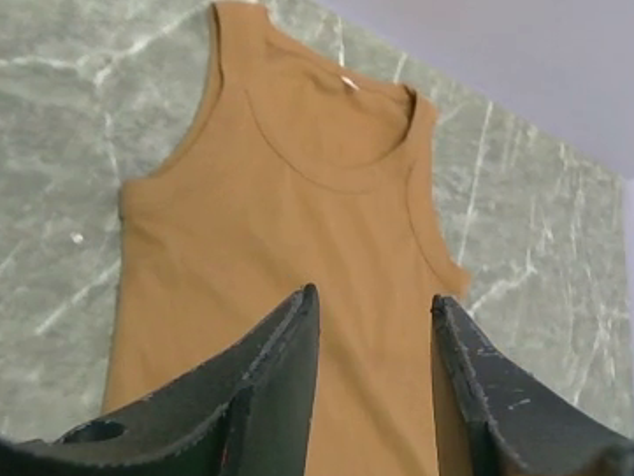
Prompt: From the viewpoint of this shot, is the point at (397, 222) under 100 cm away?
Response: yep

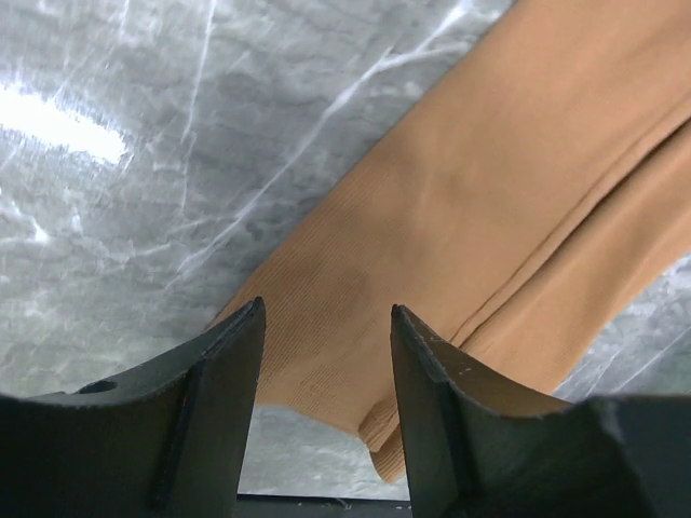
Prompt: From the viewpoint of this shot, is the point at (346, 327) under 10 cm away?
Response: nope

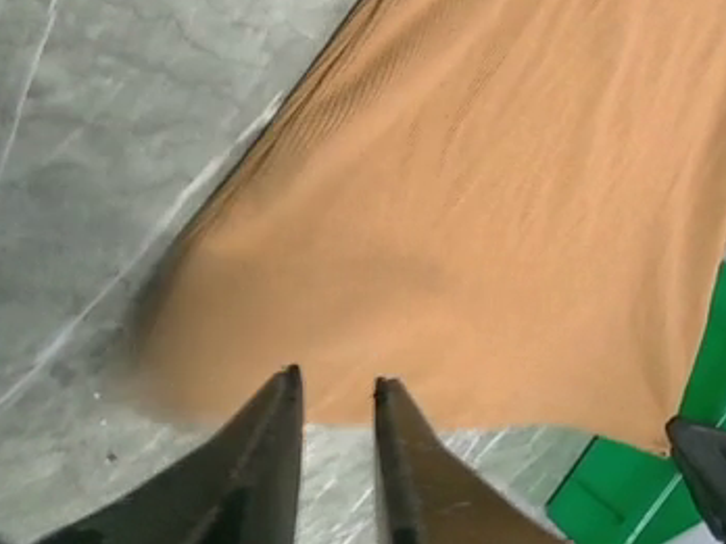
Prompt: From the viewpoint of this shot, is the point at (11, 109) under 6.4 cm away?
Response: nope

